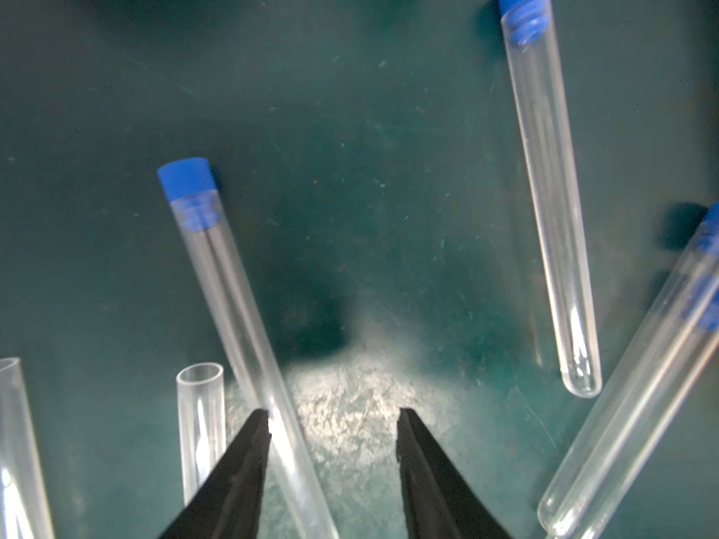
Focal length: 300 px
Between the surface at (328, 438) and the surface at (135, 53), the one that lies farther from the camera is the surface at (328, 438).
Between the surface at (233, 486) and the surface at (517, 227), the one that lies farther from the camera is the surface at (517, 227).
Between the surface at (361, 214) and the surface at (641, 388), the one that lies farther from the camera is the surface at (641, 388).
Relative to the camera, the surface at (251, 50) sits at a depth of 0.098 meters.
